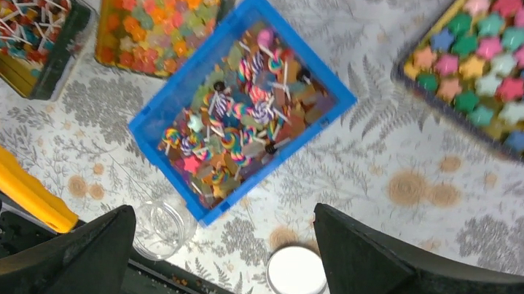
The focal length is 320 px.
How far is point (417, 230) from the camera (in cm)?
39.5
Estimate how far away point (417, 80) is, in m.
0.360
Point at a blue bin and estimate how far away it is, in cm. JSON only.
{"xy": [255, 11], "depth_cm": 32.1}
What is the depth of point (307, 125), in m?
0.344
